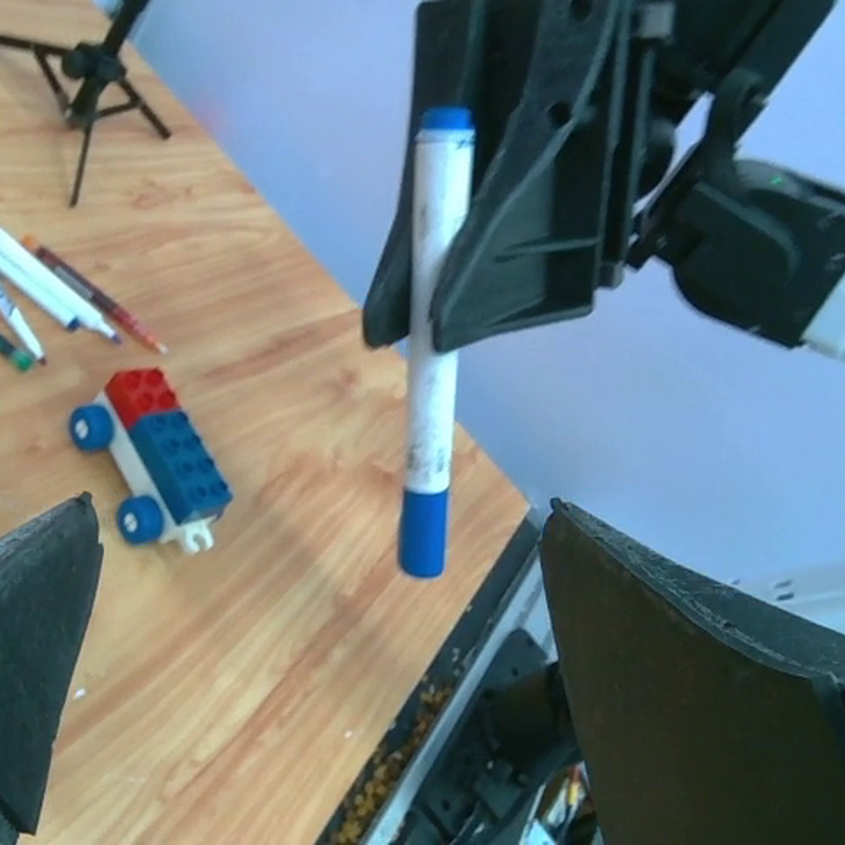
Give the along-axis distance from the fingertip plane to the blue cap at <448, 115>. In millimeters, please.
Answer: 123 millimeters more.
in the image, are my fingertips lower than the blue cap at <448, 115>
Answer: Yes.
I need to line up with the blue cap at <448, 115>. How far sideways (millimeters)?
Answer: Roughly 34 millimeters right for the blue cap at <448, 115>.
